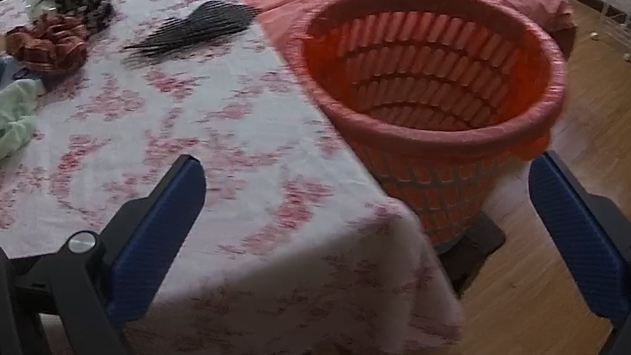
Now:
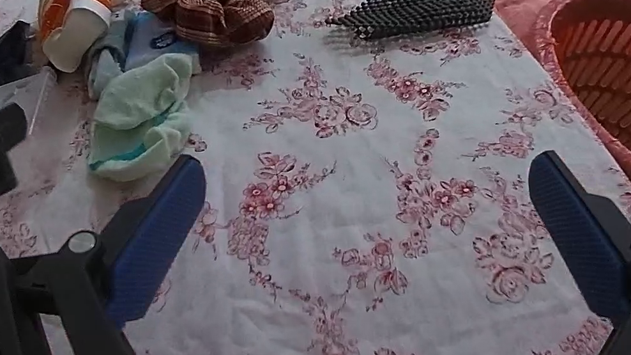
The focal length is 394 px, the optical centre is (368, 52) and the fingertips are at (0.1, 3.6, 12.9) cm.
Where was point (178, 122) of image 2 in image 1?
[24, 120]
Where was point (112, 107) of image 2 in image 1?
out of view
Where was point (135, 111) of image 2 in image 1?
[1, 118]
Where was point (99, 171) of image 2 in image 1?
out of view
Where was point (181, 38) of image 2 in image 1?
[30, 70]
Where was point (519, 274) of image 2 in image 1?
[216, 193]
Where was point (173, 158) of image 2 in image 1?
[23, 144]
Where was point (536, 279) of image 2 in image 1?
[229, 196]
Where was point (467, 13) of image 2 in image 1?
[227, 26]
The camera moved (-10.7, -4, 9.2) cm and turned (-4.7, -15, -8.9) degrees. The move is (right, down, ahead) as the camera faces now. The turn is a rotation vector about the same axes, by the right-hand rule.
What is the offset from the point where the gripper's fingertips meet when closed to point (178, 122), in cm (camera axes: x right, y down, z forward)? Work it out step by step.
In image 1: (24, 120)
Lens distortion: significant, but it mostly cancels in the depth
Corrected for the turn = (24, 120) rotated by (4.7, 15, 8.9) degrees = (173, 41)
Parallax in y = 41 − 122 = -81 px
Pixels from centre = 41 − 52 = -11 px
Depth = (focal length × move down − pixels from centre × move ahead) ÷ parallax = (394 × (-4) − (-11) × 9.2) ÷ (-81) = (-1576 − (-101.2)) ÷ (-81) = -1474.8 ÷ (-81) = 18.2 cm
Right of the camera ≈ -9.7 cm
Down from the camera ≈ 3.6 cm
From the fingertips = (right, down, depth) − fingertips = (-9.7, 3.6, 18.2) − (0.1, 3.6, 12.9) = (-9.8, 0.0, 5.3) cm
If I closed now, would that point be between the fingertips? no
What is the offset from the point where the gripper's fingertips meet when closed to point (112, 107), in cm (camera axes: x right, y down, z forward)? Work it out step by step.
In image 1: out of view, so can't triangulate
Estimated depth ≈ 17.5 cm
Right of the camera ≈ -13.6 cm
Down from the camera ≈ 2.9 cm
From the fingertips = (right, down, depth) − fingertips = (-13.6, 2.9, 17.5) − (0.1, 3.6, 12.9) = (-13.7, -0.7, 4.6) cm
If I closed now, would that point be between the fingertips? no
